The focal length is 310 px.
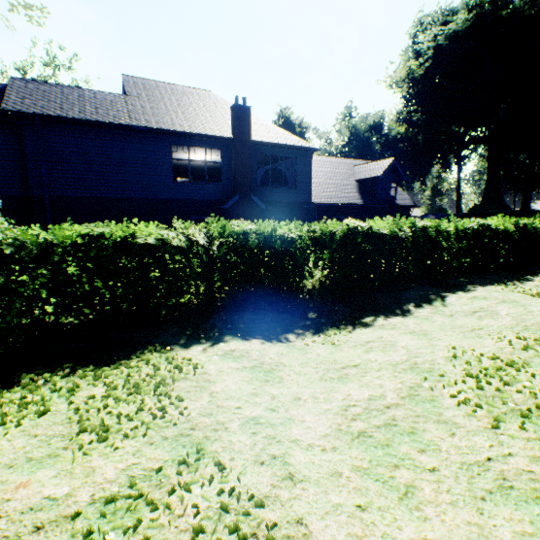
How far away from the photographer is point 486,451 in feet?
11.8

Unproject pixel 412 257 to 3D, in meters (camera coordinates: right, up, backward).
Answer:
(5.35, 0.47, -11.68)

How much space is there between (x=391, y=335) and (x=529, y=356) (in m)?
2.40

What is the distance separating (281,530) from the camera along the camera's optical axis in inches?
98.0

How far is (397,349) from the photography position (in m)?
6.27

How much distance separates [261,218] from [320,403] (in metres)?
15.8

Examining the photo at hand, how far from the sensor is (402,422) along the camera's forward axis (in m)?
4.09

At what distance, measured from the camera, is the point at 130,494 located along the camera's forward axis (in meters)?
2.79

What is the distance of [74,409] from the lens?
13.3 feet

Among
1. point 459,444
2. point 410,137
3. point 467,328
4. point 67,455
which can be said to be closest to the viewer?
point 67,455

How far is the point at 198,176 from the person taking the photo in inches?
1200

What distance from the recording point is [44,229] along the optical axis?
1416 centimetres

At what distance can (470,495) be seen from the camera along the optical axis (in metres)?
3.02

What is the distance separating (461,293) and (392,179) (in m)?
17.5

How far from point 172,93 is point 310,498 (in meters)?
22.1

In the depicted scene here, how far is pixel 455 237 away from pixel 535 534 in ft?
41.1

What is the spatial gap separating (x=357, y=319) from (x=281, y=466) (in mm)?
5633

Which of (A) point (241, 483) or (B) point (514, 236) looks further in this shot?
(B) point (514, 236)

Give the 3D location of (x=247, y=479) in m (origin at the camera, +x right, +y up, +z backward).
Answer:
(-0.22, -1.98, -2.98)

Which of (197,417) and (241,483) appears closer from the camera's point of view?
(241,483)

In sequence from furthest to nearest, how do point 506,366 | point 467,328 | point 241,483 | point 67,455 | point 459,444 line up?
point 467,328
point 506,366
point 459,444
point 67,455
point 241,483

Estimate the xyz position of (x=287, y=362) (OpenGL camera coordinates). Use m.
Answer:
(0.32, -1.66, -5.61)

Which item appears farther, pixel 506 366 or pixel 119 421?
pixel 506 366
